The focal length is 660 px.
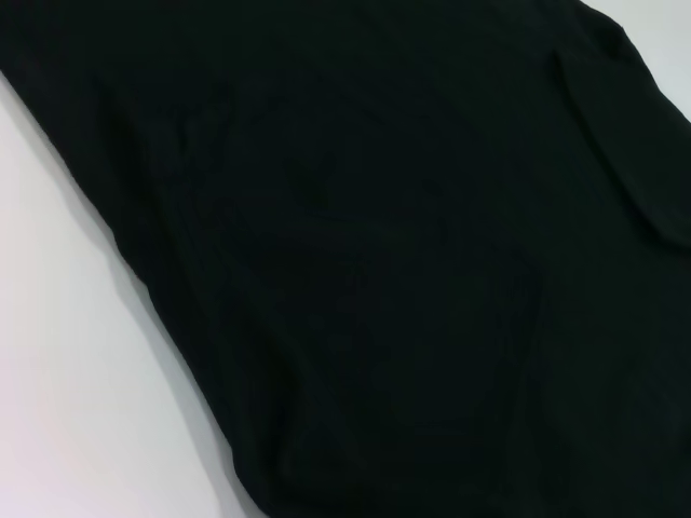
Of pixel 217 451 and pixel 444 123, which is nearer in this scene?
pixel 217 451

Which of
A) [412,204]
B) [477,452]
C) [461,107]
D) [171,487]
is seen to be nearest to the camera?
[171,487]

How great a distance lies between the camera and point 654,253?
39.2cm

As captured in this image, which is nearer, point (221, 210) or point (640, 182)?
point (221, 210)

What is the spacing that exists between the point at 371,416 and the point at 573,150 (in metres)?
0.26

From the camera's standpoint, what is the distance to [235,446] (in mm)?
216

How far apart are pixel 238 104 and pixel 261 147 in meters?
0.03

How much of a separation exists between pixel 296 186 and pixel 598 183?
21.6 centimetres

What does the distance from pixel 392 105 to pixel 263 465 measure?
0.22 metres

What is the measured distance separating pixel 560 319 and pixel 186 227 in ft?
0.60

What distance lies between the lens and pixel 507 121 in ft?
1.35

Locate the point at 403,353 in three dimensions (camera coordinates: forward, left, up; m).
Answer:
(0.266, -0.026, -0.037)

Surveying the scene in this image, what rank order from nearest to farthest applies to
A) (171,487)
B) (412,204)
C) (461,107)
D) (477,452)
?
(171,487) → (477,452) → (412,204) → (461,107)

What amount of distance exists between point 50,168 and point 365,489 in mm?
167

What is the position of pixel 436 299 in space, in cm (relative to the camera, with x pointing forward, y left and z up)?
(29.3, -4.4, -1.6)

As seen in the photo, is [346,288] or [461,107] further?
[461,107]

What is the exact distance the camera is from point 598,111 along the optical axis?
46.1 centimetres

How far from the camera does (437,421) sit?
25.2 centimetres

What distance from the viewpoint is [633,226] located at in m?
0.40

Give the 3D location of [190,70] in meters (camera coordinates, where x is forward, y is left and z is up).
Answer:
(0.309, 0.069, 0.090)

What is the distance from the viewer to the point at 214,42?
1.082 feet

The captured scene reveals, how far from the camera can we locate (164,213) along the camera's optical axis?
0.831ft

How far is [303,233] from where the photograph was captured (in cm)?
28.2
